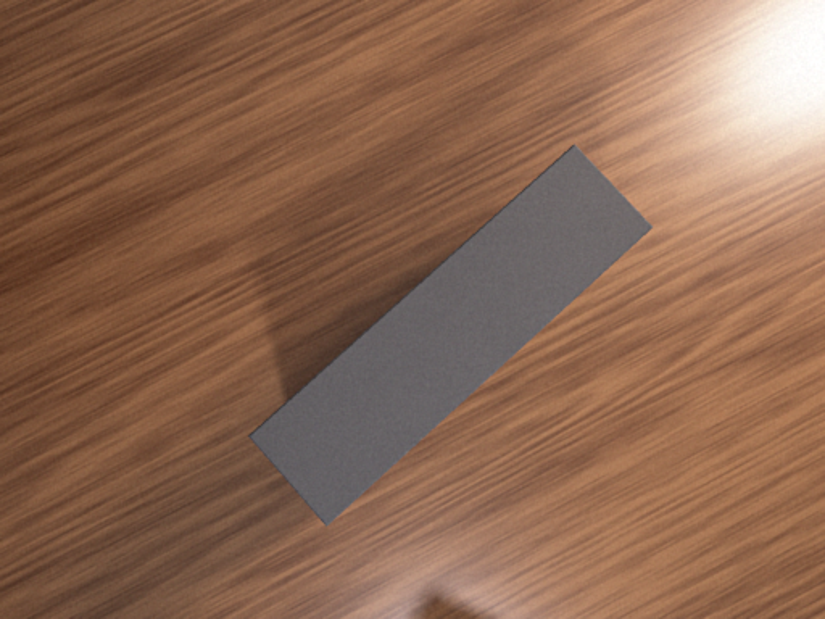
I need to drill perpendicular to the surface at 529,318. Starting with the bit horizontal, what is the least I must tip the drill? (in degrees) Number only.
90
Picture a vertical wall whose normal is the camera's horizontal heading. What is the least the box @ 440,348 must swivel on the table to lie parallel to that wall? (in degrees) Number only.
42
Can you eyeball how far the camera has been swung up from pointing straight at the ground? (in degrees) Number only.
5
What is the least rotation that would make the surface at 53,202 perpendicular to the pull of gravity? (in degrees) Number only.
0
